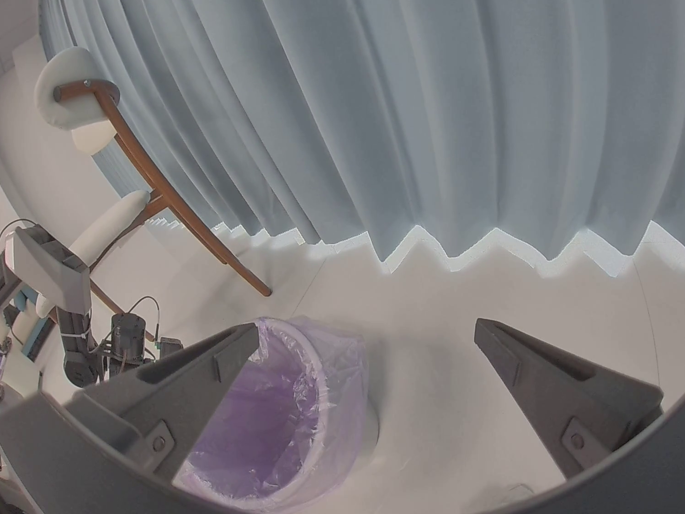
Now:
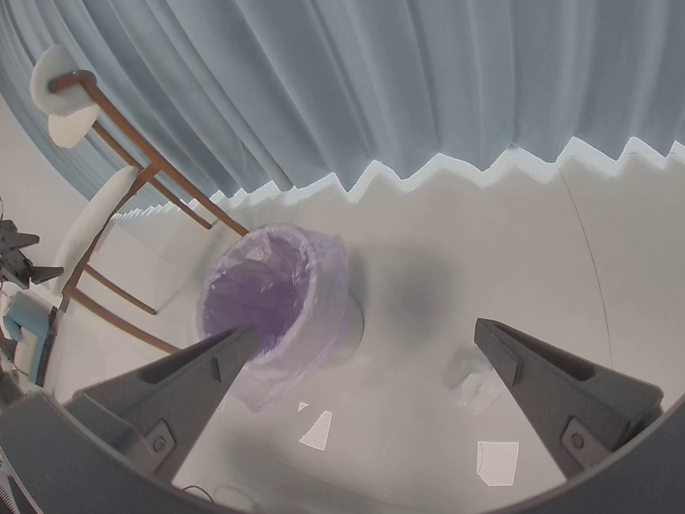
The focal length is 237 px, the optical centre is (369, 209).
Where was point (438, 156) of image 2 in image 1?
[495, 231]
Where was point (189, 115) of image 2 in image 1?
[215, 143]
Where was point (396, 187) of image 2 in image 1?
[440, 263]
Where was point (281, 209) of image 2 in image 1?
[304, 261]
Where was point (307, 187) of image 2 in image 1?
[336, 244]
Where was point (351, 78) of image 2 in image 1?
[402, 129]
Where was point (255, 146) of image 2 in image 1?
[281, 191]
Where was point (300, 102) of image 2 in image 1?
[338, 153]
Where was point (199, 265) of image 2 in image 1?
[206, 301]
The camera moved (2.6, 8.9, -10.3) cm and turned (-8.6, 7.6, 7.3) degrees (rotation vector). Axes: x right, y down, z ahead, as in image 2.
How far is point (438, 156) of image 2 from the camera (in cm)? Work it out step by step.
Same point in image 1: (495, 231)
Lens distortion: too large to triangulate
Estimated depth ≈ 67.5 cm
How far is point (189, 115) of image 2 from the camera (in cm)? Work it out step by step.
Same point in image 1: (215, 143)
Lens distortion: too large to triangulate
Estimated depth ≈ 60.4 cm
